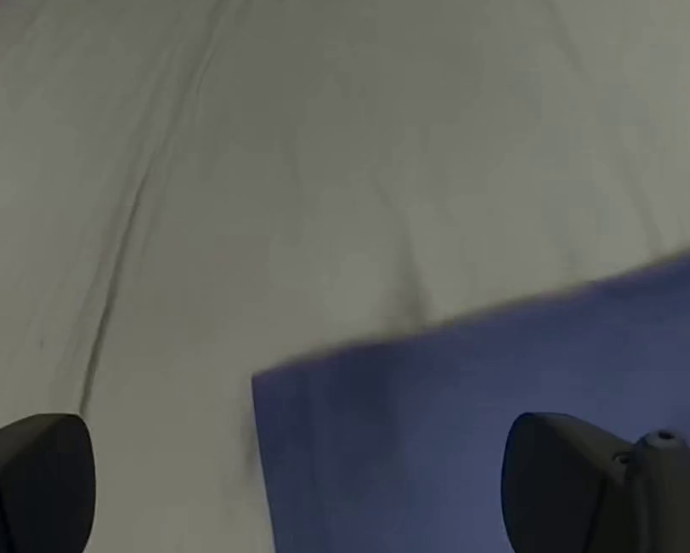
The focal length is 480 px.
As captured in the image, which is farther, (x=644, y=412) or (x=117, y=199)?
(x=117, y=199)

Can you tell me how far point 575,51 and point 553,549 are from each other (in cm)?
29.2

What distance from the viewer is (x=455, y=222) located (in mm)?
211

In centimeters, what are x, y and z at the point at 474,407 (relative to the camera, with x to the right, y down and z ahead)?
(4.6, 4.7, 16.5)

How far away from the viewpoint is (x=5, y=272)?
0.761 feet

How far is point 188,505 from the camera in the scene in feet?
0.523

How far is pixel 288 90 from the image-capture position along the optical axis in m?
0.281

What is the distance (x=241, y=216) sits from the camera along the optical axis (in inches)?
9.05

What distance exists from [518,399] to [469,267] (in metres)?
0.059

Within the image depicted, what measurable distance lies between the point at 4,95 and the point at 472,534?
1.593 ft

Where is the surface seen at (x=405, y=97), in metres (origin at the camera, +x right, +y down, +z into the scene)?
(0.036, -0.101, 0.262)

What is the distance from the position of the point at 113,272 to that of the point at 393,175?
0.146m

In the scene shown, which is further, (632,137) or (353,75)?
(353,75)

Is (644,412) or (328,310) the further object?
(328,310)

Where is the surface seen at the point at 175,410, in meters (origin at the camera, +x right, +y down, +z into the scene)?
(-0.065, 0.054, 0.180)

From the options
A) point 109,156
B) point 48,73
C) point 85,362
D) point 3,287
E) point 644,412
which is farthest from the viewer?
point 48,73

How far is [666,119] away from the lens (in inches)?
8.95

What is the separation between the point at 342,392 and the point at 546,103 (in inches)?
7.52

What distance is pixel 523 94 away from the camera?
25.1 cm

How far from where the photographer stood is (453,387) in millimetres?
171

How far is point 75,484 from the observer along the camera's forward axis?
0.283 feet

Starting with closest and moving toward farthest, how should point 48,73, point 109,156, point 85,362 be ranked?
point 85,362 → point 109,156 → point 48,73

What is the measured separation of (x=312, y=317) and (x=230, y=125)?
0.458 feet
